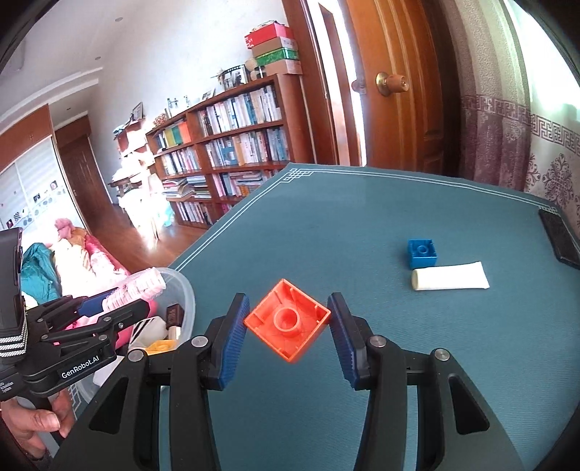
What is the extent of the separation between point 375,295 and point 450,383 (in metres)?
0.18

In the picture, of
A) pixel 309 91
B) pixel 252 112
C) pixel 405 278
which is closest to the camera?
pixel 405 278

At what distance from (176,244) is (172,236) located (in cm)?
22.9

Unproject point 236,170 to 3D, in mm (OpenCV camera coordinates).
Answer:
(-332, -481, 1424)

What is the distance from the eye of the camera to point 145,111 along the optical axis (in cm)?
181.6

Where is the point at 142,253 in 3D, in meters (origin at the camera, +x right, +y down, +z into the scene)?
(-1.453, 0.122, 1.917)

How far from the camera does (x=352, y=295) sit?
231mm

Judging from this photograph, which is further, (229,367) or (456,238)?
(456,238)

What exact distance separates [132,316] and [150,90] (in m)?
2.56

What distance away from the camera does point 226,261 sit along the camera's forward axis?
0.33 meters

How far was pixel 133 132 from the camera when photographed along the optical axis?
6.397 feet

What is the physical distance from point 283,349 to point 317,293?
152 mm

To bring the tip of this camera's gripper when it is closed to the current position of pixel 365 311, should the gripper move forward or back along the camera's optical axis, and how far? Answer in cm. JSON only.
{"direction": "forward", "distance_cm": 8.0}

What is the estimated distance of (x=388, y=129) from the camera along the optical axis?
520 mm

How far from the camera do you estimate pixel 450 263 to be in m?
0.22

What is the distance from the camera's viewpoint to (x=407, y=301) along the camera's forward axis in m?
0.20

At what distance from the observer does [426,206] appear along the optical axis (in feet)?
1.06

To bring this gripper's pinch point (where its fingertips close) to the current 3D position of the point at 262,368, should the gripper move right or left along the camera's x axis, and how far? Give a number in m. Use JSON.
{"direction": "left", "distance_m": 0.023}

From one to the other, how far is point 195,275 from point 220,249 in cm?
6.4

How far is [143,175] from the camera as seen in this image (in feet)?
6.11

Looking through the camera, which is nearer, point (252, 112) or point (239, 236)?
point (239, 236)

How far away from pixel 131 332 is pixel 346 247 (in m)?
0.30

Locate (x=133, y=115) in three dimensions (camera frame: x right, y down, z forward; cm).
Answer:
(-179.3, -148.5, 183.7)

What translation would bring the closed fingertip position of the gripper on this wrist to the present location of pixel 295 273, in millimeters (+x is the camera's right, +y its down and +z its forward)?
(10, 4, 149)

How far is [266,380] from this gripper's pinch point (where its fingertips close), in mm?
101

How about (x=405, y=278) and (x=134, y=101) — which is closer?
(x=405, y=278)

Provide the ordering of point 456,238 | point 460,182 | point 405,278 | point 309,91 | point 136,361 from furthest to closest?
1. point 309,91
2. point 460,182
3. point 456,238
4. point 405,278
5. point 136,361
